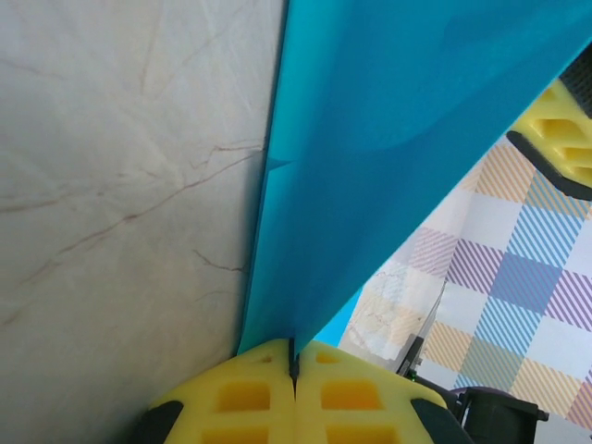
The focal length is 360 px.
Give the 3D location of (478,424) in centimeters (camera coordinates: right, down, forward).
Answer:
(19.3, 20.7, 36.9)

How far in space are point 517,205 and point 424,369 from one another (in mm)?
375

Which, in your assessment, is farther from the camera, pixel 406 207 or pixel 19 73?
pixel 406 207

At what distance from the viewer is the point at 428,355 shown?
0.735 m

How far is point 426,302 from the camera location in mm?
461

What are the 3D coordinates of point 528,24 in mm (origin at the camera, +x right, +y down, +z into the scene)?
(38, -32, 57)

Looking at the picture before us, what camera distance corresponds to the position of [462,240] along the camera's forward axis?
0.661m

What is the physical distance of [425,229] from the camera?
264 millimetres

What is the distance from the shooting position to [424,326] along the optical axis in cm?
54.3

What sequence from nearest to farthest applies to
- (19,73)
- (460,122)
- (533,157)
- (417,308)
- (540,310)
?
1. (19,73)
2. (460,122)
3. (533,157)
4. (417,308)
5. (540,310)

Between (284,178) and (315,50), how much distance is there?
2.3cm

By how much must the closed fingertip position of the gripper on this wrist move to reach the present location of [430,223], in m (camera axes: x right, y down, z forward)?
(0.106, -0.035, 0.184)

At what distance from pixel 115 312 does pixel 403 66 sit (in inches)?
2.37

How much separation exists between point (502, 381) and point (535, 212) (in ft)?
1.052

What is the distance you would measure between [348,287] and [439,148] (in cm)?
3.1

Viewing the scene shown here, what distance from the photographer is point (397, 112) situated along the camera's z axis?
0.210 feet

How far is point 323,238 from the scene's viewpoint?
7.3cm

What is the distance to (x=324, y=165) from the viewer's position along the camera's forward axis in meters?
0.069

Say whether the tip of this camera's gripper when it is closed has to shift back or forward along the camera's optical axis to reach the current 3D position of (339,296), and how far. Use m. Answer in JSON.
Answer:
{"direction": "back", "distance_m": 0.019}

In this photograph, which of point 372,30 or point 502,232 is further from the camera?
point 502,232

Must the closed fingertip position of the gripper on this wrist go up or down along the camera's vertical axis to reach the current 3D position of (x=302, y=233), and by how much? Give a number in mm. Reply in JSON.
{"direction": "up", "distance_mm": 33}

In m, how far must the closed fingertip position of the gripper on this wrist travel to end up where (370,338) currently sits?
0.135

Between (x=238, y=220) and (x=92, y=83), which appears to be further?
(x=238, y=220)

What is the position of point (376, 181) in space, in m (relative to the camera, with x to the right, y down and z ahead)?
(0.016, -0.008, 0.067)

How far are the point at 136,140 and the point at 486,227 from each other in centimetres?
69.7

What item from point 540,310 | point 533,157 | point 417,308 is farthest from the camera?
point 540,310

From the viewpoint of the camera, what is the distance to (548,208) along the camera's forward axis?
584mm
